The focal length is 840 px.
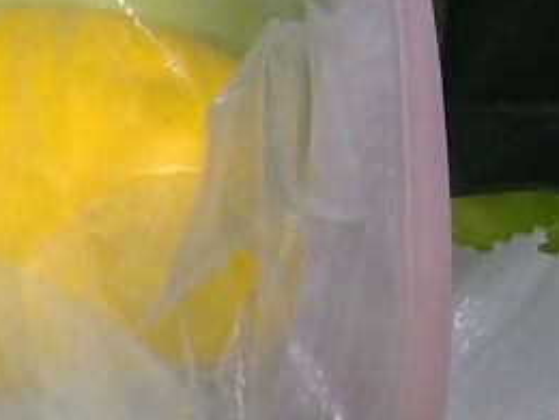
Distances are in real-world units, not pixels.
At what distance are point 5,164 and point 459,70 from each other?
0.10 meters

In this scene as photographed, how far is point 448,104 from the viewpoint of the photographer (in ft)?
0.51

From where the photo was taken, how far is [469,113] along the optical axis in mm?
155

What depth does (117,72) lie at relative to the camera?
19.2 centimetres

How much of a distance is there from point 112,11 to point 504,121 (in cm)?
9.4

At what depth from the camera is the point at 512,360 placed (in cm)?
22.6

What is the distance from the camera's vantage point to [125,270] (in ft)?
0.58

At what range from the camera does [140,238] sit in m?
0.18

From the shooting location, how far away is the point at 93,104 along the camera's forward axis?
7.45 inches

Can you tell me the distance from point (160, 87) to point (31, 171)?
0.105 feet

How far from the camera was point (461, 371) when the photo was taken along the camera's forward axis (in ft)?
0.74

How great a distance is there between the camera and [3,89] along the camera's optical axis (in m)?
0.19

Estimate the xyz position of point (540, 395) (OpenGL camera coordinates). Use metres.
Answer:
(0.073, -0.052, -0.225)

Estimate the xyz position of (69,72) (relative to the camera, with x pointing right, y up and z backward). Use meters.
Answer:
(-0.044, 0.029, -0.193)

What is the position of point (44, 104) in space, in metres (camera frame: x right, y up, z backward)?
(-0.048, 0.021, -0.189)
